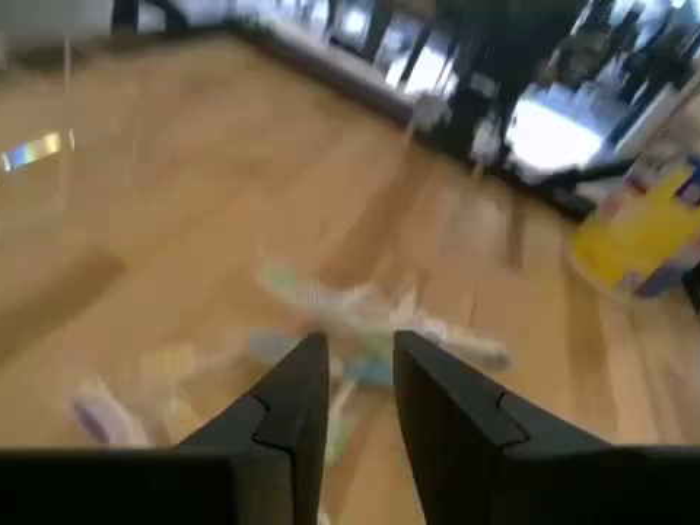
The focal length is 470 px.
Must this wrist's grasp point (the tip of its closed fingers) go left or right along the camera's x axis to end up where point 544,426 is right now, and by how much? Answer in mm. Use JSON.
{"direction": "right", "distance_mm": 23}

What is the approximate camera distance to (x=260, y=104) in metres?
0.539

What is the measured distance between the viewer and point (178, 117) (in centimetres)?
44.4

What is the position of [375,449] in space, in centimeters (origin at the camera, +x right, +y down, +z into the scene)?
(1.4, 10.4, 26.3)

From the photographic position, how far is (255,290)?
31.6 cm

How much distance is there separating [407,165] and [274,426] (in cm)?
53.2

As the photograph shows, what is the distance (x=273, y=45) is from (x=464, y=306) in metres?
0.487

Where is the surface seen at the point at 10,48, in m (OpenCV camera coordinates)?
(-0.302, -0.190, 0.401)

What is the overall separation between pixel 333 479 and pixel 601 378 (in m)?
0.273

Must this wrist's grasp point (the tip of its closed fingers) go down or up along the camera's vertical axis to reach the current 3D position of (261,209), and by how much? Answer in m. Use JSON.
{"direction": "up", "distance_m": 0.064}

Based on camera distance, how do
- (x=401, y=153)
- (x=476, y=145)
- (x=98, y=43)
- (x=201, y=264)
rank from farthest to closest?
(x=476, y=145) > (x=401, y=153) > (x=98, y=43) > (x=201, y=264)

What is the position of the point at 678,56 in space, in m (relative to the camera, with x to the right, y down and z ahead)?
(1.076, -0.677, 1.605)

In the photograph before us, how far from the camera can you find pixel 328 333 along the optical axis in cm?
31.6

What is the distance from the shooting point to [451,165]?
62.6 centimetres

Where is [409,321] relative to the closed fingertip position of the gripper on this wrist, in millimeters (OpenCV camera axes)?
(40, 24, 246)

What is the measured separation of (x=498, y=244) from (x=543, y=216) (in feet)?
0.478

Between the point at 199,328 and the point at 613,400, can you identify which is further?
the point at 613,400

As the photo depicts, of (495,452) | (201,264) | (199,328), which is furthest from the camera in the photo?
(201,264)

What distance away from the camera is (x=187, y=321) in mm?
275

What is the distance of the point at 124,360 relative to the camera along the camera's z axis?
240 mm

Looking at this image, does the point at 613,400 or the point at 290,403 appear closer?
the point at 290,403

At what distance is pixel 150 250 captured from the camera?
305 millimetres

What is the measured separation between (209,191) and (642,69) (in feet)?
5.919

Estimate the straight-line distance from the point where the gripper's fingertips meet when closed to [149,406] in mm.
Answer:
165

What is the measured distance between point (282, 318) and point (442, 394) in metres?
0.240

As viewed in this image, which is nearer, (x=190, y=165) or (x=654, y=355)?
(x=190, y=165)

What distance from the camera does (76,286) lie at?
0.857 ft
